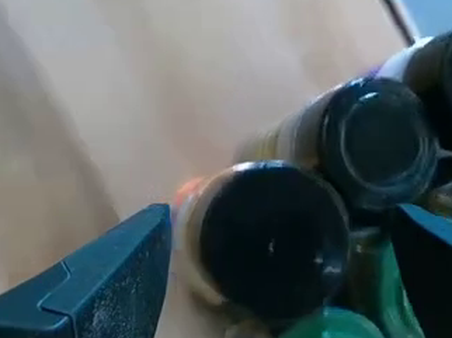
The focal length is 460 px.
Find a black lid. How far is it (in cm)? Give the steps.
Position in the image: (268, 234)
Opposite edges: (212, 203), (342, 278)
Size in the image = √((342 - 212)² + (278 - 203)²) = 150 px
Actual size ≈ 4.2 cm
Distance = focal length · actual size / size in the image = 460 · 4.2 / 150 = 12.9 cm
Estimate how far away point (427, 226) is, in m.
0.090
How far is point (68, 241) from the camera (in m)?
0.254
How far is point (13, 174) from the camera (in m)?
0.252
